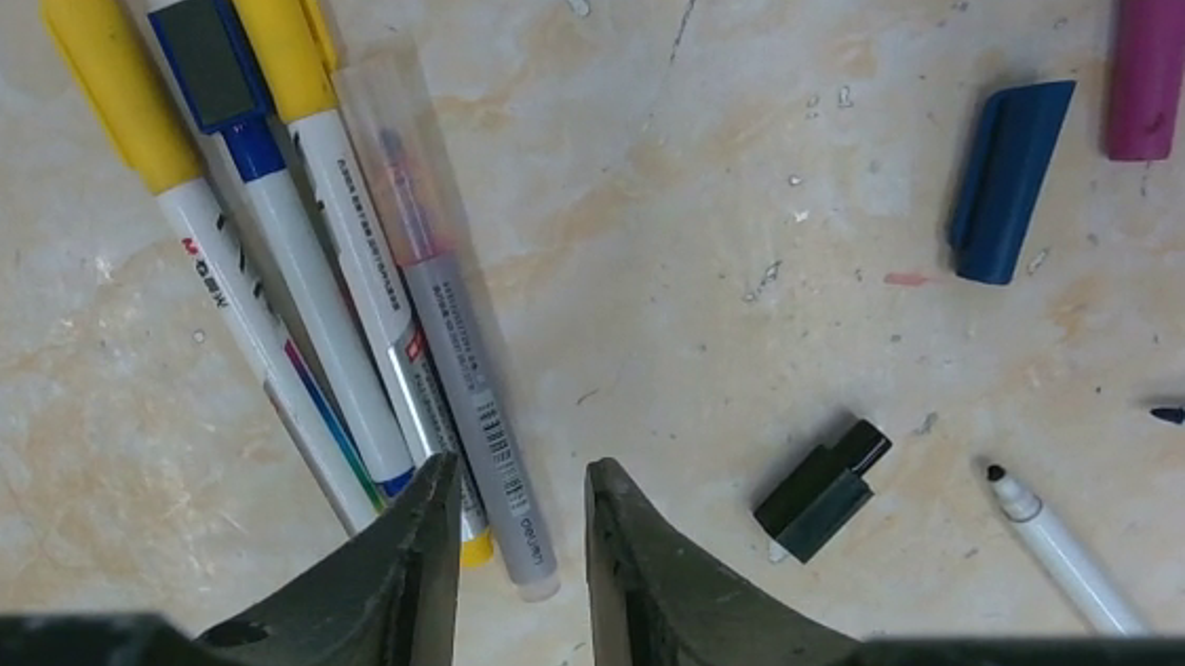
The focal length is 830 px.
| the blue cap at [1019, 129] maximum length | 0.04 m |
| est. length of the black cap at [821, 494] | 0.03 m |
| the yellow cap at [104, 55] range from camera | 0.15 m |
| Distance (the yellow cap at [104, 55], the black cap at [821, 494]) | 0.17 m |
